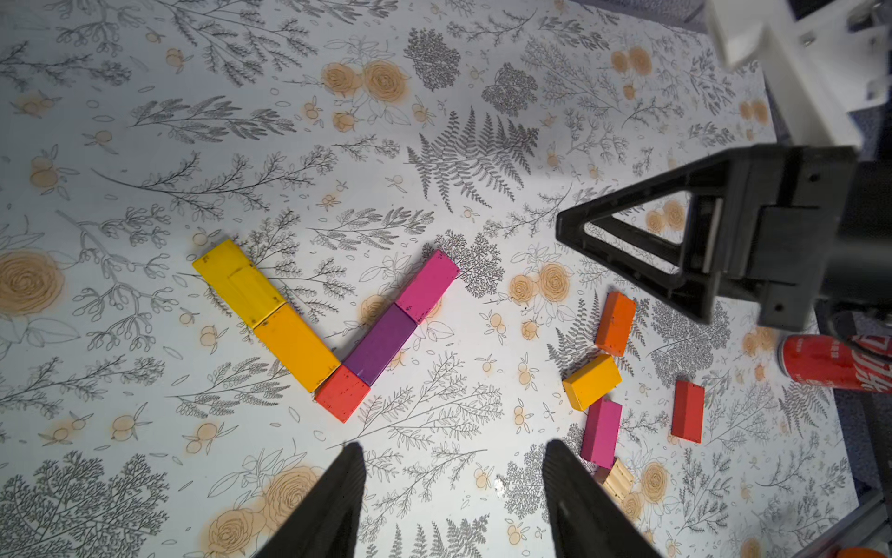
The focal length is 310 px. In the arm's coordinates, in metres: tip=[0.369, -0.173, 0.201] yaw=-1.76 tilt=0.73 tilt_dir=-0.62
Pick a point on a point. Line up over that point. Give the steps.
Point: pixel (342, 394)
Spot straight below the gripper: (376, 384)
Gap right in the image ≈ -0.026 m
Gap up in the image ≈ -0.005 m
Image right, in the arm's axes = (cos(yaw), sin(yaw)) = (cos(-1.76), sin(-1.76)) = (-0.188, -0.982)
Image up, in the arm's axes = (-sin(yaw), cos(yaw)) = (0.982, -0.188)
Move = gap right × image right + gap up × image up = -0.026 × (-0.188, -0.982) + (-0.005) × (0.982, -0.188) = (0.000, 0.026) m
Goal = tip + move = (0.369, -0.173) + (0.000, 0.026) = (0.369, -0.147) m
Length of the move = √(0.000² + 0.026²) = 0.026 m
Lined up to begin with (within 0.02 m)? 0.026 ≥ 0.02, so no
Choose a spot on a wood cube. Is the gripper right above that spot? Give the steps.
Wood cube: pixel (618, 480)
Spot straight below the gripper: (376, 384)
Gap right in the image ≈ 0.243 m
Gap up in the image ≈ -0.099 m
Image right, in the arm's axes = (cos(yaw), sin(yaw)) = (cos(-1.76), sin(-1.76)) = (-0.188, -0.982)
Image up, in the arm's axes = (-sin(yaw), cos(yaw)) = (0.982, -0.188)
Move = gap right × image right + gap up × image up = 0.243 × (-0.188, -0.982) + (-0.099) × (0.982, -0.188) = (-0.143, -0.220) m
Goal = tip + move = (0.369, -0.173) + (-0.143, -0.220) = (0.226, -0.393) m
Length of the move = √((-0.143)² + (-0.220)²) = 0.262 m
Lined up (within 0.02 m)? 0.262 ≥ 0.02, so no
